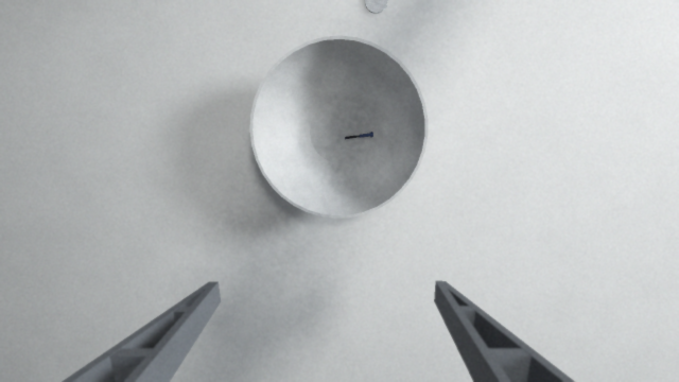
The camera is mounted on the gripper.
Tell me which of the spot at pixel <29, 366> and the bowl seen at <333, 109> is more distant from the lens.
The spot at pixel <29, 366> is further.
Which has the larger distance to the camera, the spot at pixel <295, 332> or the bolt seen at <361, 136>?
That would be the spot at pixel <295, 332>.
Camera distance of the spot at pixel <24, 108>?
The depth is 14.5 inches.
